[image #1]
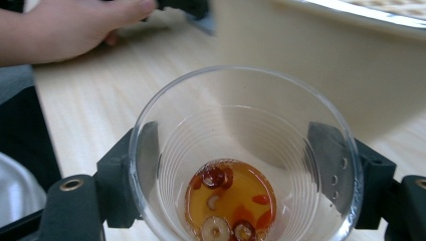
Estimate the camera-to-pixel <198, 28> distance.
Approx. 280 millimeters.
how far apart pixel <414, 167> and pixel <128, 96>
Approx. 260 millimeters.
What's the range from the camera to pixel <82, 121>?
Approx. 201 millimeters.
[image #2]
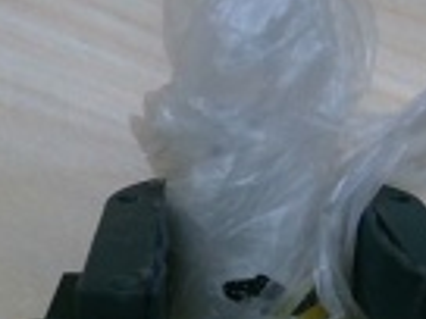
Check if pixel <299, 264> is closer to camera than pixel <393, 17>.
Yes.
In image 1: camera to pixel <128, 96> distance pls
Approx. 218 millimeters.
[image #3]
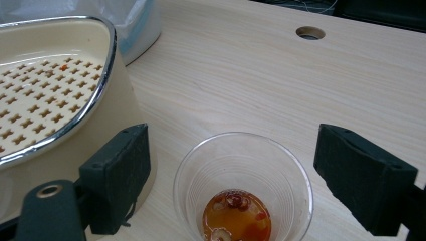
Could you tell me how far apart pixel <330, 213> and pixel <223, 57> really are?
Approx. 258 millimeters.
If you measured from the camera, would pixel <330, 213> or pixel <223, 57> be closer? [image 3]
Pixel <330, 213>.
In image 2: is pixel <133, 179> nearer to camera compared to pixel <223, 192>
No.
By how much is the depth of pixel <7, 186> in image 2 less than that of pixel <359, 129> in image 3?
120 millimeters.
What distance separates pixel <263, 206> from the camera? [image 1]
Approx. 84 millimeters.
